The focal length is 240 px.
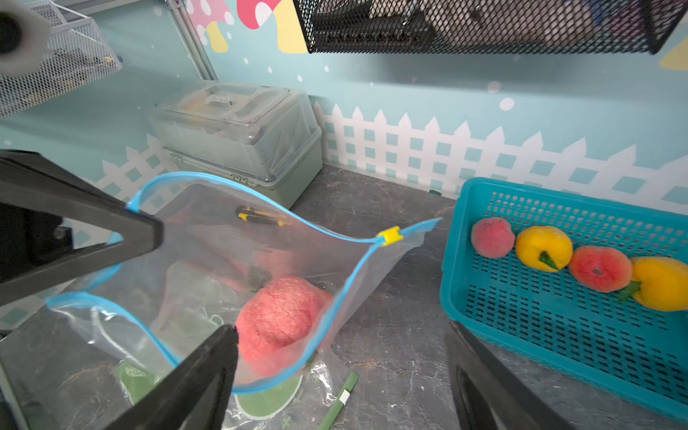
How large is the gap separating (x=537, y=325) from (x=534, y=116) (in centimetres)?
32.6

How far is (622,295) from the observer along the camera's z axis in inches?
14.70

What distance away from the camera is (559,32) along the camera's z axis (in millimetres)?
227

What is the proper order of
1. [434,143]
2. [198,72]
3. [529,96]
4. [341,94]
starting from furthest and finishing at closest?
[198,72] > [341,94] > [434,143] > [529,96]

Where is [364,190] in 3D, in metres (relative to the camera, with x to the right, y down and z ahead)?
(0.067, -0.043, 0.618)

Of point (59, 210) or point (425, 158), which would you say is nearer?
point (59, 210)

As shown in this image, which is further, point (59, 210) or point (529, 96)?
point (529, 96)

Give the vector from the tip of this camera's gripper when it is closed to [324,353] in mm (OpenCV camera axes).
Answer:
(-24, 168, 293)

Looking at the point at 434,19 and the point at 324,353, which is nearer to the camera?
the point at 434,19

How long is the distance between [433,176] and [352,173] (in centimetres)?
20.9

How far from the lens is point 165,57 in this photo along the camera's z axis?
2.166 ft

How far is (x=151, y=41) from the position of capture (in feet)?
2.048

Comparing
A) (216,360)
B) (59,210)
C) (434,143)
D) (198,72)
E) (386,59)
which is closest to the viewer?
(216,360)

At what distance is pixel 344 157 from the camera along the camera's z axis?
28.13 inches

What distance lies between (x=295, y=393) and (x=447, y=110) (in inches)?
21.38

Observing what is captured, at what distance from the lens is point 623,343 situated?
345 millimetres

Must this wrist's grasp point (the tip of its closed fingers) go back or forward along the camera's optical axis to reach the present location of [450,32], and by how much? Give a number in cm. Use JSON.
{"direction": "forward", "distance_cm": 17.1}

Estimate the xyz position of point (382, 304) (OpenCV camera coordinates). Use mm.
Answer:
(79, 159, 429)

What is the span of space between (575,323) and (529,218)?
6.42 inches

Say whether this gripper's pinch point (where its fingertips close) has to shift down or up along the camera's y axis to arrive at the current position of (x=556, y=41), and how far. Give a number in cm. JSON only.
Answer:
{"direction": "up", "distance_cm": 20.0}

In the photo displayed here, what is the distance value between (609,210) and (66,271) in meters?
0.621

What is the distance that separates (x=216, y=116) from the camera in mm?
515

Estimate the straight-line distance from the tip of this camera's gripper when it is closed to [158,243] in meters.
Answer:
0.122

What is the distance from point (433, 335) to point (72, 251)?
1.401ft

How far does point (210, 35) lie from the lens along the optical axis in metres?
0.676

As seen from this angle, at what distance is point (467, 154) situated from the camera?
52.5cm

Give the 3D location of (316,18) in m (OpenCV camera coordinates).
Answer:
(-0.030, -0.238, 0.323)
